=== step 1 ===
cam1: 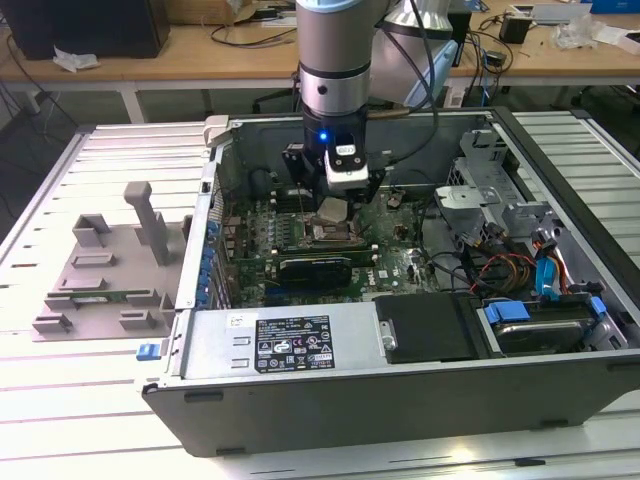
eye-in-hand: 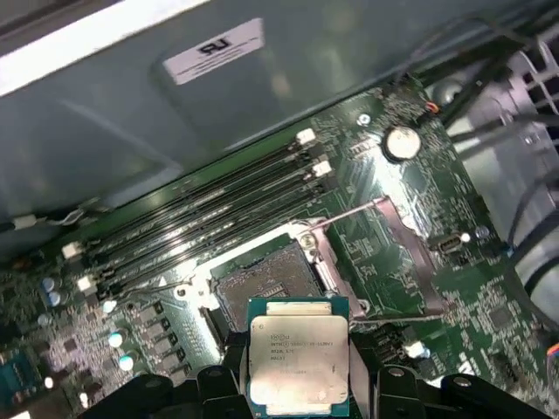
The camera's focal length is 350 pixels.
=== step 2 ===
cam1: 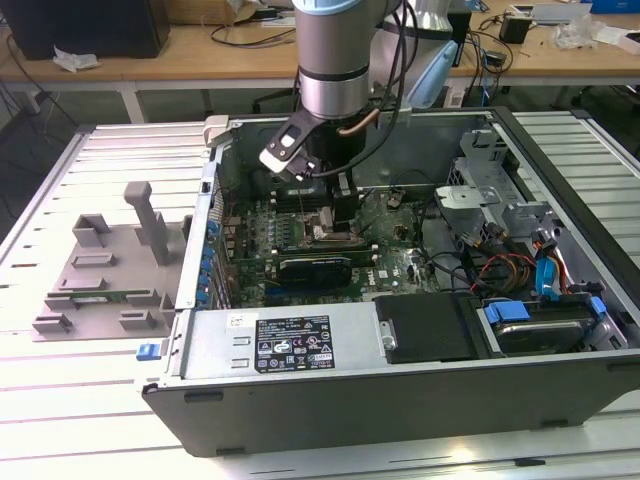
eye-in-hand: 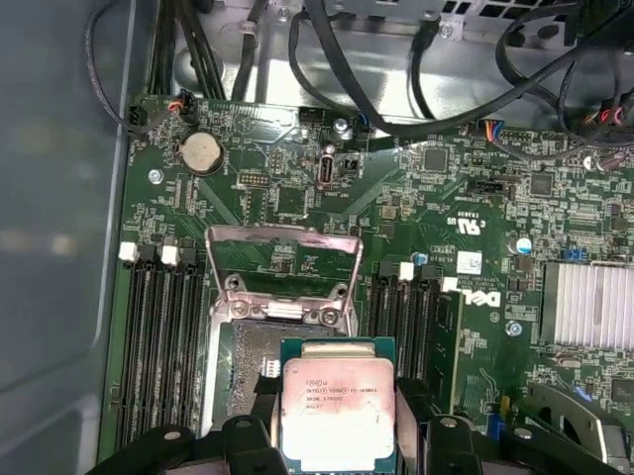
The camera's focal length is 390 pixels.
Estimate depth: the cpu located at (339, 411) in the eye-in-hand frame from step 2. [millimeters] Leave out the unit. 149
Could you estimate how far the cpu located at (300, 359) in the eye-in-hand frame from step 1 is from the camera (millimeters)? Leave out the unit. 149
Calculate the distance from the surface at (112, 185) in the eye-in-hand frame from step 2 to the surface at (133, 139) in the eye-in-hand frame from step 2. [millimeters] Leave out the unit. 28
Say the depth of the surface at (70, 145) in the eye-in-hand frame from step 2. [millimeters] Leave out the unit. 162
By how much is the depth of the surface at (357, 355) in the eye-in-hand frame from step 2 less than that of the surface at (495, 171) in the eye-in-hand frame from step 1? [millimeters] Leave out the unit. 73
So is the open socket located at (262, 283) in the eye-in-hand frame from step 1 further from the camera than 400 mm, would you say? No.
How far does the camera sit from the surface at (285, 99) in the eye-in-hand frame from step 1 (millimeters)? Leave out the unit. 170
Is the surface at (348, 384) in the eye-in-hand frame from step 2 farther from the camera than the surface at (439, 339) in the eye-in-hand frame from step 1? No.
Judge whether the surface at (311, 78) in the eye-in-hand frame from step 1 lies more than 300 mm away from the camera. No.
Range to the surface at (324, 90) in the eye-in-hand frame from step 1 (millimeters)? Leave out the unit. 186
